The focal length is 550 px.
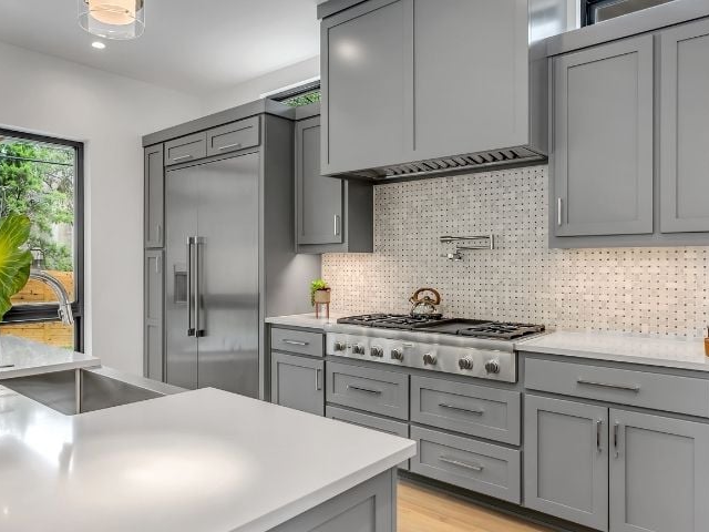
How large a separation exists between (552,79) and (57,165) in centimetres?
362

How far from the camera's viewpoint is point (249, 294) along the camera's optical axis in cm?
372

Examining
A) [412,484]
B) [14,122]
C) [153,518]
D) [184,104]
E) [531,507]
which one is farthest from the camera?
[184,104]

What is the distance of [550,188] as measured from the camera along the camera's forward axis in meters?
2.82

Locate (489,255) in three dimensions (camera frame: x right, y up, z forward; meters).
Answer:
(0.78, 0.06, 3.34)

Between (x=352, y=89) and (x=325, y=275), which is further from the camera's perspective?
(x=325, y=275)

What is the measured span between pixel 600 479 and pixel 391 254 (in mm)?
1819

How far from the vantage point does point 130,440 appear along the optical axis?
1.10 metres

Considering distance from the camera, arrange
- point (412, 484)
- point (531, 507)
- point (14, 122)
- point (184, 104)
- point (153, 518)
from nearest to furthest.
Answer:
point (153, 518)
point (531, 507)
point (412, 484)
point (14, 122)
point (184, 104)

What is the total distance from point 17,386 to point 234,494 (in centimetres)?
148

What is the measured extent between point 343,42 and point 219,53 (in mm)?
1281

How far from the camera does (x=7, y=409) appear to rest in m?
1.31

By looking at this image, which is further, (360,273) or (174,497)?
(360,273)

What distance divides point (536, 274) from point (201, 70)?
121 inches

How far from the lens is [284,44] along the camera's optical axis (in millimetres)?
3979

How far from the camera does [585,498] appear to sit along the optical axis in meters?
2.48

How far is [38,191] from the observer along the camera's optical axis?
4043mm

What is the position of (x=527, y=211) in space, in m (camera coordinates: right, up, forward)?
(0.95, 0.31, 3.17)

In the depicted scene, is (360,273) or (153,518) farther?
(360,273)

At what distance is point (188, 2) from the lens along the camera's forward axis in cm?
329

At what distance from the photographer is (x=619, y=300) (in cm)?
291

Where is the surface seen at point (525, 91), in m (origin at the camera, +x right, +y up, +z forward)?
(0.78, 0.81, 2.63)

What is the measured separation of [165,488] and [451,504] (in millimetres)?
2317
